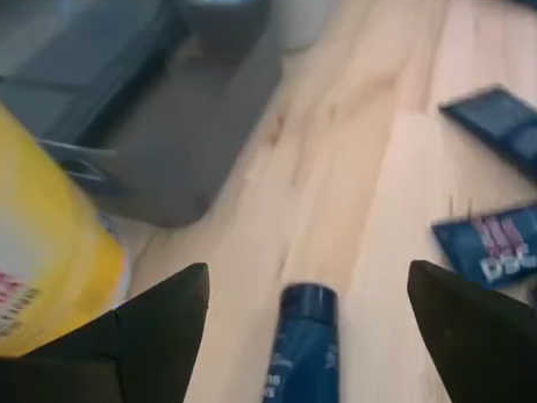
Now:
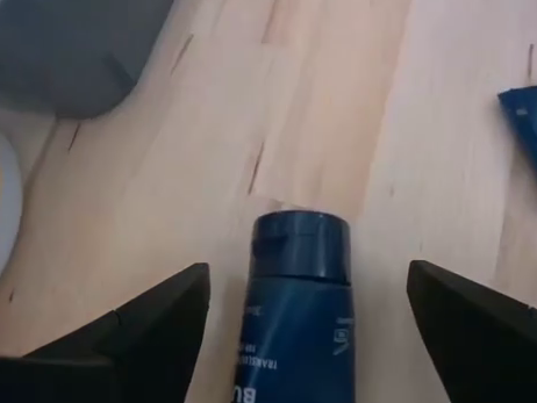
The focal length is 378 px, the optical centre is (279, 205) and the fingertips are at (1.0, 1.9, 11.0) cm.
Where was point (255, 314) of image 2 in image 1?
[282, 338]
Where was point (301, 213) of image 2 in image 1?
[310, 286]
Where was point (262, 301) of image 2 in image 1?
[286, 330]
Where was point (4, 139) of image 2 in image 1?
[125, 239]
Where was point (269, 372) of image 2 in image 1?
[287, 368]
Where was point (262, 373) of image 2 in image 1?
[283, 368]
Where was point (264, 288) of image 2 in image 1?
[287, 324]
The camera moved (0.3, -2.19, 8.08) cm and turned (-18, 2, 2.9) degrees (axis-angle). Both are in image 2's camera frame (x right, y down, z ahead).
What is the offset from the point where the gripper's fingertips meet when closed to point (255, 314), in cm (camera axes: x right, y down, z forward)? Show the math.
In image 1: (282, 338)
Lens distortion: small
Corrected for the turn = (282, 338) rotated by (18, -2, -2.9) degrees = (272, 214)
Parallax in y = 214 - 314 = -100 px
Pixels from centre = 214 - 205 = 9 px
Depth = (focal length · move down - pixels from centre · move ahead) / parallax = (378 · (-2.19) - 9 · 8.08) / (-100) = (-827.82 - 72.72) / (-100) = -900.54 / (-100) = 9.0 cm
Right of the camera = (x - centre x) · depth / focal length = (255 - 279) · 9.0 / 378 = -0.6 cm
Down from the camera = (y - centre y) · depth / focal length = (314 - 205) · 9.0 / 378 = 2.6 cm
Offset = (right, down, depth) - fingertips = (-0.6, 2.6, 9.0) - (1.0, 1.9, 11.0) = (-1.6, 0.7, -2.0) cm
Between the fingers? yes
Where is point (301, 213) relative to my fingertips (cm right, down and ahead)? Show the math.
In image 1: (310, 286)
Lens distortion: small
Corrected for the turn = (310, 286) rotated by (18, -2, -2.9) degrees = (297, 165)
Parallax in y = 165 - 213 = -48 px
Pixels from centre = 165 - 205 = -40 px
Depth = (focal length · move down - pixels from centre · move ahead) / parallax = (378 · (-2.19) - (-40) · 8.08) / (-48) = (-827.82 - (-323.2)) / (-48) = -504.62 / (-48) = 10.5 cm
Right of the camera = (x - centre x) · depth / focal length = (301 - 279) · 10.5 / 378 = 0.6 cm
Down from the camera = (y - centre y) · depth / focal length = (213 - 205) · 10.5 / 378 = 0.2 cm
Offset = (right, down, depth) - fingertips = (0.6, 0.2, 10.5) - (1.0, 1.9, 11.0) = (-0.4, -1.7, -0.5) cm
Between the fingers? maybe
